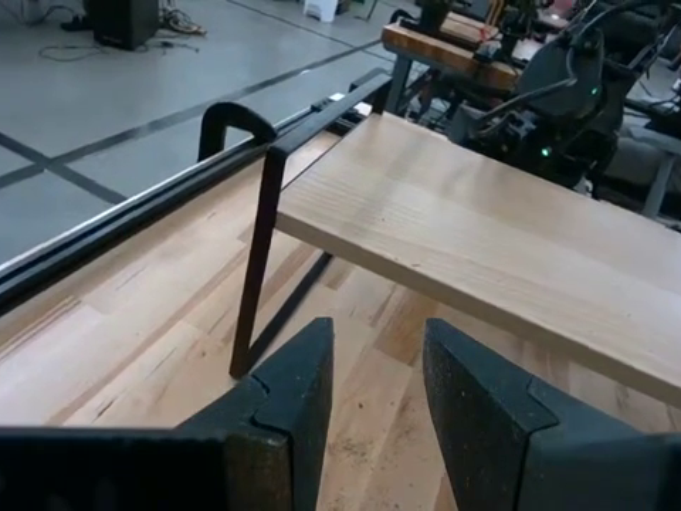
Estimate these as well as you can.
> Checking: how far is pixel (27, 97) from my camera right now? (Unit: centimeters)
219.4 centimetres
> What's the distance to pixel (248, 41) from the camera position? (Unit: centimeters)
369.3 centimetres
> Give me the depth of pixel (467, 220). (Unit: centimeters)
28.5 centimetres
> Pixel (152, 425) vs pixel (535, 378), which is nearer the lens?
Pixel (535, 378)
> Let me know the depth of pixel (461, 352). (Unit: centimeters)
8.5 centimetres
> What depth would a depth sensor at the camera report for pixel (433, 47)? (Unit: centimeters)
152.8 centimetres
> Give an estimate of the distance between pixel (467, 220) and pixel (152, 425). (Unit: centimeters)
23.3 centimetres
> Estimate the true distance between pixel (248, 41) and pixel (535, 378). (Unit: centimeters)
408.6 centimetres
